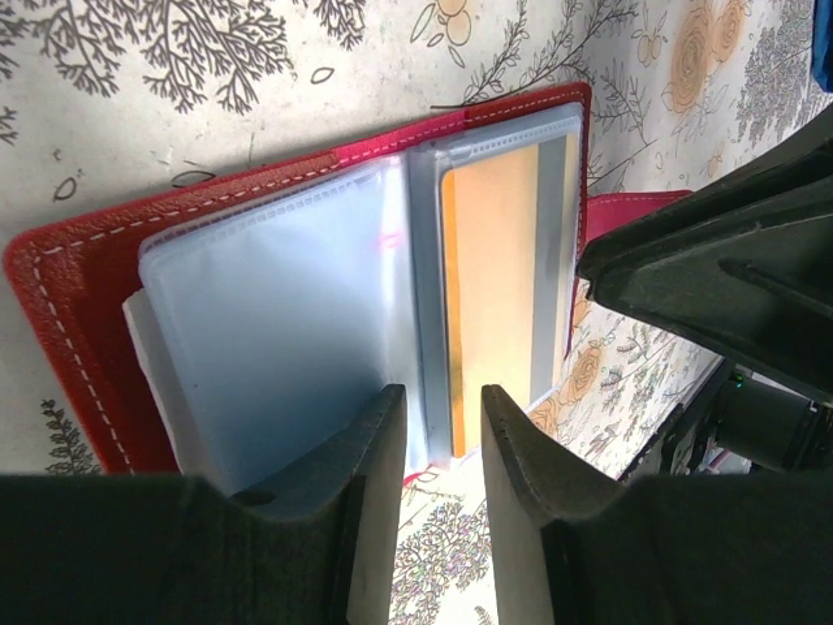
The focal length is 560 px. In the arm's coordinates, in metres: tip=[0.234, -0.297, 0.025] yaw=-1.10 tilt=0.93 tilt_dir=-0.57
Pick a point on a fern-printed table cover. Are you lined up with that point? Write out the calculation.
Fern-printed table cover: at (83, 103)
Going straight down, the gripper lands at: (435, 384)
Error right in the image ≈ -0.063 m
Error up in the image ≈ 0.074 m
Image right, in the arm's axes = (cos(yaw), sin(yaw)) = (cos(-1.10), sin(-1.10)) = (0.454, -0.891)
Image up, in the arm's axes = (-sin(yaw), cos(yaw)) = (0.891, 0.454)
Move = error right · image right + error up · image up = -0.063 · (0.454, -0.891) + 0.074 · (0.891, 0.454) = (0.037, 0.090) m
Target = tip + move = (0.234, -0.297) + (0.037, 0.090) = (0.271, -0.207) m
Length of the move = √(0.037² + 0.090²) = 0.097 m
Lined up (within 0.02 m)? 0.097 ≥ 0.02, so no
